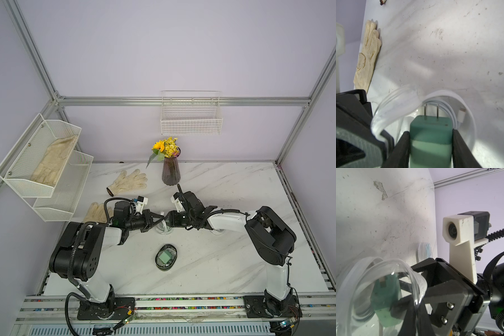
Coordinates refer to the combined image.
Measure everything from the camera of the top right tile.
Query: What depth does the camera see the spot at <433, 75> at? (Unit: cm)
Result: 14.6
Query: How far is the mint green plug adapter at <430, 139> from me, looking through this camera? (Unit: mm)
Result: 82
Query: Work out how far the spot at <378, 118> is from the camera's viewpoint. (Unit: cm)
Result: 7.2
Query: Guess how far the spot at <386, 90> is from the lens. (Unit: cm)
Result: 25.3
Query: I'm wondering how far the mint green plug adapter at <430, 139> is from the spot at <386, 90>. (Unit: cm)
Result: 19.7
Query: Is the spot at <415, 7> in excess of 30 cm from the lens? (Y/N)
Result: N
